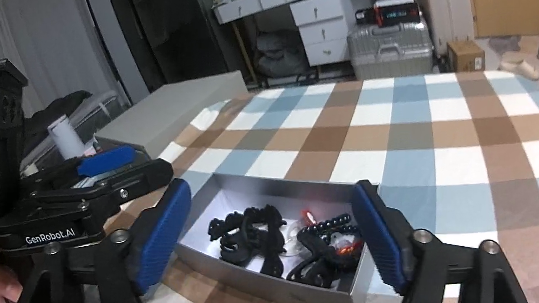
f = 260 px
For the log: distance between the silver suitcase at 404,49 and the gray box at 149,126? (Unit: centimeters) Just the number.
125.6
